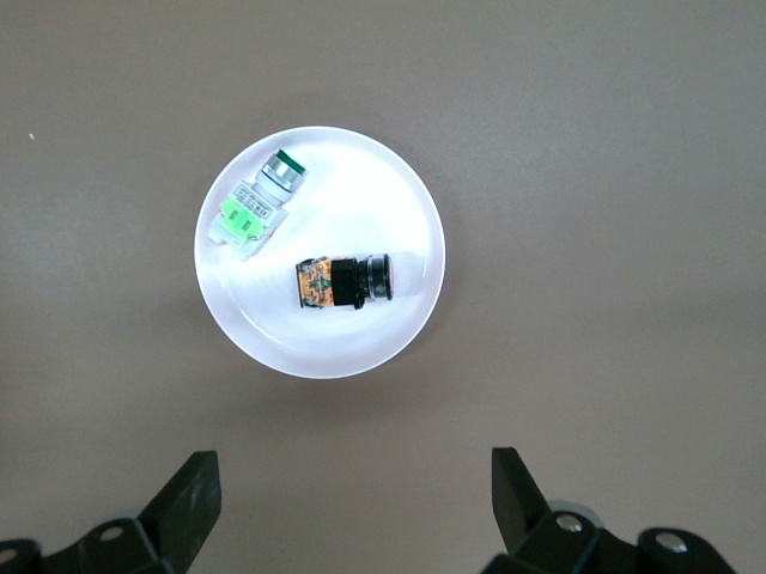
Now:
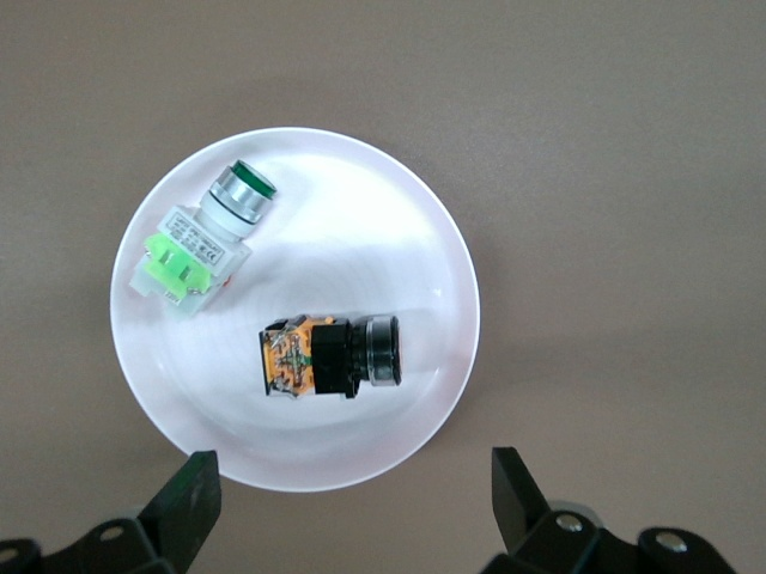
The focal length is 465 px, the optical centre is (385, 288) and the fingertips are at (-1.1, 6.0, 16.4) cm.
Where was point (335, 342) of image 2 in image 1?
[347, 269]
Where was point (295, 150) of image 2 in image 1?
[318, 141]
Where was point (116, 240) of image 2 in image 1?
[197, 207]
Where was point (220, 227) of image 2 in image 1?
[269, 194]
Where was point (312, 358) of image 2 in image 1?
[332, 281]
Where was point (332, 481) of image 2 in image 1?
[344, 371]
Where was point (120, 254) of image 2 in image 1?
[201, 214]
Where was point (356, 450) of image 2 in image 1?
[361, 351]
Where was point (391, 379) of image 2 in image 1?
[385, 296]
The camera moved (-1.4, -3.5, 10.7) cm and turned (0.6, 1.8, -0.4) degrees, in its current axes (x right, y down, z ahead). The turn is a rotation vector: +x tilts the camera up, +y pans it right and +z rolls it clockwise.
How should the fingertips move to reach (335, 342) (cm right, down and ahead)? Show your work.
Match in image 1: (347, 269)
Lens distortion: small
With the camera's turn undone = (347, 269) rotated by (-0.6, -1.8, 0.4) degrees = (332, 274)
Disparity in y = 274 - 342 = -68 px
Pixels from centre = 274 - 288 = -14 px
Depth = (focal length × move down - pixels from centre × move ahead) / disparity = (465 × (-3.5) - (-14) × 10.7) / (-68) = (-1627.5 - (-149.8)) / (-68) = -1477.7 / (-68) = 21.7 cm
Right of the camera = (x - centre x) × depth / focal length = (335 - 385) × 21.7 / 465 = -2.3 cm
Down from the camera = (y - centre y) × depth / focal length = (342 - 288) × 21.7 / 465 = 2.5 cm
From the fingertips = (right, down, depth) - fingertips = (-2.3, 2.5, 21.7) - (-1.1, 6.0, 16.4) = (-1.2, -3.5, 5.3) cm
Would closing now pinch that exact spot? no
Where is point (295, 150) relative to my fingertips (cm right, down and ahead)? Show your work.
Match in image 1: (318, 141)
Lens distortion: small
With the camera's turn undone = (318, 141) rotated by (-0.6, -1.8, 0.4) degrees = (304, 145)
Disparity in x = 304 - 295 = 9 px, too small to triangulate
Depth ≈ 22.9 cm
Right of the camera = (x - centre x) × depth / focal length = (295 - 385) × 22.9 / 465 = -4.4 cm
Down from the camera = (y - centre y) × depth / focal length = (150 - 288) × 22.9 / 465 = -6.8 cm
From the fingertips = (right, down, depth) - fingertips = (-4.4, -6.8, 22.9) - (-1.1, 6.0, 16.4) = (-3.3, -12.8, 6.5) cm
Would closing now pinch that exact spot? no
